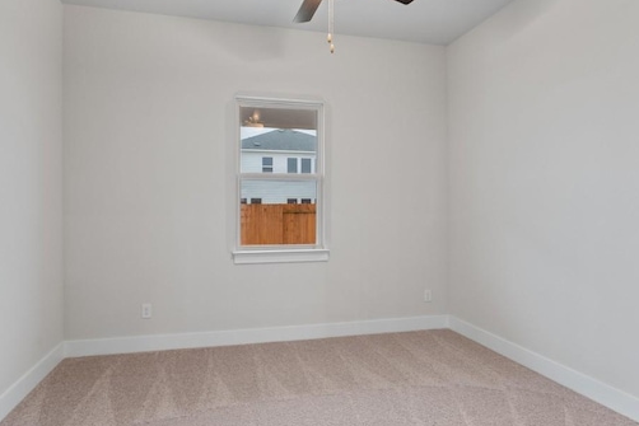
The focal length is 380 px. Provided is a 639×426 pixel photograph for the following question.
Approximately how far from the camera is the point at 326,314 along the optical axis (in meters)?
3.59

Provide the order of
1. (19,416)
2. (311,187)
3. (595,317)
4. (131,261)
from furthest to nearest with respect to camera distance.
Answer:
(311,187) > (131,261) > (595,317) > (19,416)

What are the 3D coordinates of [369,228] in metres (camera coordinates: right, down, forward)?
(0.48, 0.15, 3.74)

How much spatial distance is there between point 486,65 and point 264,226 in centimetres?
245

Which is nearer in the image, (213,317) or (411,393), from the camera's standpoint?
(411,393)

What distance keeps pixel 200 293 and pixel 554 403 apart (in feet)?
8.71

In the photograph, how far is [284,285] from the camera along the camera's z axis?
137 inches

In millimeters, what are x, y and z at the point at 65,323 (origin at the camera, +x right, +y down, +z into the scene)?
(-2084, 908, 2914)

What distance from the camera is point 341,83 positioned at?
3.64 metres

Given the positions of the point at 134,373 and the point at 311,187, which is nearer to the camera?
the point at 134,373

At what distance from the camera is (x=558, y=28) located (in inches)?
110

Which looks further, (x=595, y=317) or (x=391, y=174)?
(x=391, y=174)

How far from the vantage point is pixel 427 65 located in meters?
3.93

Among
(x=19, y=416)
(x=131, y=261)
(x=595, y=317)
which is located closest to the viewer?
(x=19, y=416)

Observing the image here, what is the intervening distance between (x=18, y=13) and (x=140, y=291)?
214 cm

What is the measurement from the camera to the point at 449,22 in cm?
348

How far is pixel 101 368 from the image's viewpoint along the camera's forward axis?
8.92 feet

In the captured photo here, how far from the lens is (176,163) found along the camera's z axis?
3.16m

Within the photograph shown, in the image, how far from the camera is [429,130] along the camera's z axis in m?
3.93

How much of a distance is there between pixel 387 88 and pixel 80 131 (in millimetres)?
2801

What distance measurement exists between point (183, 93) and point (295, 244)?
171cm

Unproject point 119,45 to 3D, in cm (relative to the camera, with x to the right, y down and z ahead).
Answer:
(-168, -140, 302)

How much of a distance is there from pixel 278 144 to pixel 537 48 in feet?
7.11
